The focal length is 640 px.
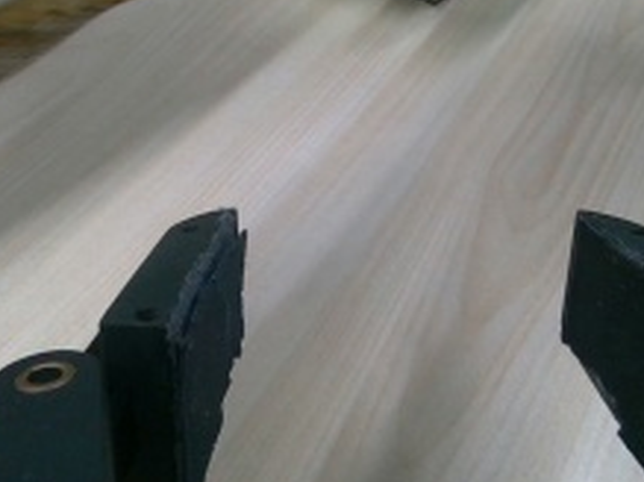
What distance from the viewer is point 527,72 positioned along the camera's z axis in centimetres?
23.9

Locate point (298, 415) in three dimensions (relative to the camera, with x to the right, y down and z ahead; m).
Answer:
(-0.006, 0.043, 0.158)

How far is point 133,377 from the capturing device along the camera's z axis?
7.1 cm

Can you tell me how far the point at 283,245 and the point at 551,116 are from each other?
11.0cm

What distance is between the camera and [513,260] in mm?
187

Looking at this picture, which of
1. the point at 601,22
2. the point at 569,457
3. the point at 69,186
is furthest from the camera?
the point at 601,22

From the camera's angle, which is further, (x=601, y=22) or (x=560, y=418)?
(x=601, y=22)

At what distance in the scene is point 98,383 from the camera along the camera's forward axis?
0.217 ft

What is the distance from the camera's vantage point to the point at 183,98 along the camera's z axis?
0.23 meters

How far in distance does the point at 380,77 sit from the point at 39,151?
12.0cm

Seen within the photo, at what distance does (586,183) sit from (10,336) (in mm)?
177

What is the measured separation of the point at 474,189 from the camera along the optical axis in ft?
0.66

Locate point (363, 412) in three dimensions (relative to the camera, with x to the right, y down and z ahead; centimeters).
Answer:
(1.0, 4.2, 15.9)

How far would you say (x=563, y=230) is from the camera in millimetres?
193

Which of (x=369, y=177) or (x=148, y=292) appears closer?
(x=148, y=292)

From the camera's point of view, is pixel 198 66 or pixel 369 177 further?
pixel 198 66

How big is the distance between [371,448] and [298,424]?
0.73 inches

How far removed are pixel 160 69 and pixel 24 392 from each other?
0.19 metres

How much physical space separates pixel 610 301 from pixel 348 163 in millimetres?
128

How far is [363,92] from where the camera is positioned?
229 mm

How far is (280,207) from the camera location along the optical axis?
0.645ft

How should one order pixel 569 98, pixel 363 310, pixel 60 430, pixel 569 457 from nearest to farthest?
1. pixel 60 430
2. pixel 569 457
3. pixel 363 310
4. pixel 569 98

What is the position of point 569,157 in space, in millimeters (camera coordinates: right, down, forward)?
(84, -28, 212)
